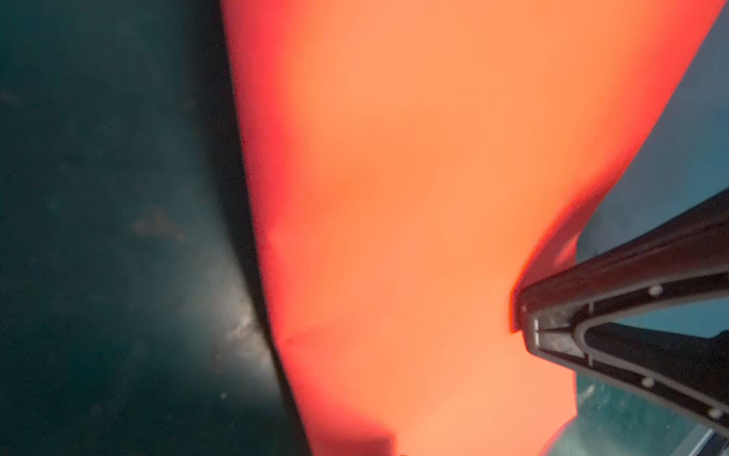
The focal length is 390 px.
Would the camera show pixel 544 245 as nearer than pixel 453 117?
No

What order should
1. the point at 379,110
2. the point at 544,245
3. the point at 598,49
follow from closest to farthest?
1. the point at 379,110
2. the point at 598,49
3. the point at 544,245

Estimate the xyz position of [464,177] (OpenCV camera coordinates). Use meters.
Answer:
(0.021, -0.009, 0.079)

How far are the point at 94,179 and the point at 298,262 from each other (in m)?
0.030

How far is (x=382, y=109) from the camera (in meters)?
0.063

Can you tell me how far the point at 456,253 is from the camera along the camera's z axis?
88 mm

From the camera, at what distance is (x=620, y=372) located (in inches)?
3.99

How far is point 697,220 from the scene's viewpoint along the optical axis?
88mm

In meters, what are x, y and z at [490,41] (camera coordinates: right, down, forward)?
(0.021, -0.029, 0.065)

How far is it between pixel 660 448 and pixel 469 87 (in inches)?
10.95

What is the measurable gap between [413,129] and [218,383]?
0.052 m

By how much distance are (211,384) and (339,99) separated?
49mm

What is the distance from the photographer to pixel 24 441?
5.7 centimetres

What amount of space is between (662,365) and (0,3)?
0.446 feet

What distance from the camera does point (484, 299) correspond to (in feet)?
0.328

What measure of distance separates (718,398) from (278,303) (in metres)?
0.106

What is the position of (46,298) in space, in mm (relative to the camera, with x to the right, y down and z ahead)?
(-41, 9, 54)

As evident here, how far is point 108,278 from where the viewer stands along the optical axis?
0.057 metres

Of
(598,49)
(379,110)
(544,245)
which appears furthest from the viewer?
(544,245)

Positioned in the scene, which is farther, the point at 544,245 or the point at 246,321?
the point at 544,245

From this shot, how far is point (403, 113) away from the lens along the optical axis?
0.210 ft

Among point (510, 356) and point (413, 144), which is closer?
point (413, 144)

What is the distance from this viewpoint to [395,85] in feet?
0.201
